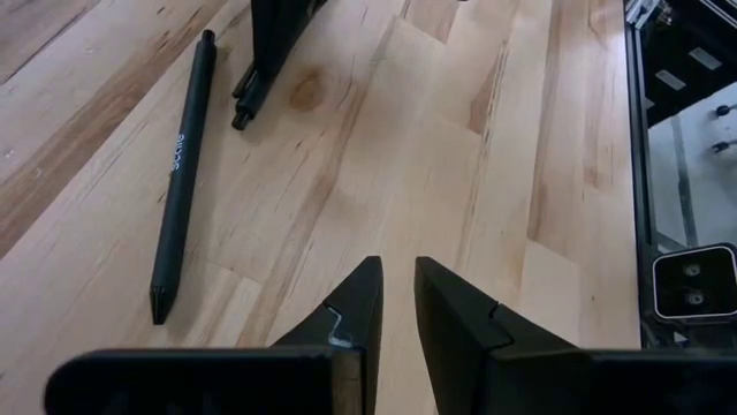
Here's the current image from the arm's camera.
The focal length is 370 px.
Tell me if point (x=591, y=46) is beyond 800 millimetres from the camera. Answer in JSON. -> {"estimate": false}
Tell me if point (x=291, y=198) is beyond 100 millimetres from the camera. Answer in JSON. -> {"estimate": true}
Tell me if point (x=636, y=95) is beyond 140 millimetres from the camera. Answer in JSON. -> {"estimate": true}
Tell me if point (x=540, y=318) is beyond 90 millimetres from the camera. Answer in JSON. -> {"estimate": true}
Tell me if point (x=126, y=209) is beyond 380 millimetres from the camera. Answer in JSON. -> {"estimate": false}
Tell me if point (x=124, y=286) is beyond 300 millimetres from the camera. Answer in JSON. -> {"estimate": false}
